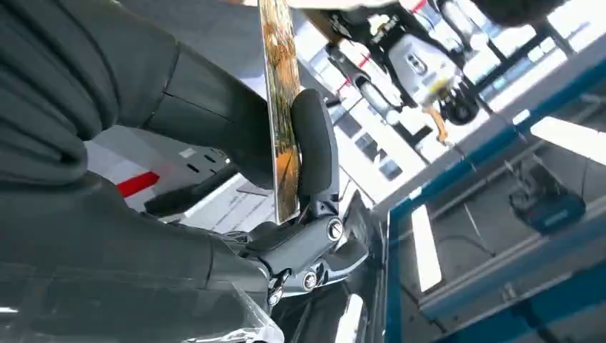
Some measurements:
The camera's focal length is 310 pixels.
What's the depth to pixel (x=444, y=42)?

1.64 m from the camera.

Tell me which of pixel (x=361, y=45) and pixel (x=196, y=189) sits nearer to the lens.

Pixel (x=196, y=189) sits closer.

what is distance between pixel (x=444, y=42) and pixel (x=413, y=21)

Roughly 0.20 m.

Give me the direct distance from pixel (x=196, y=189) to pixel (x=361, y=45).

I'd say 1.31 m.

Please report the distance between the lens and pixel (x=413, y=21).

Roughly 1.62 m from the viewpoint.

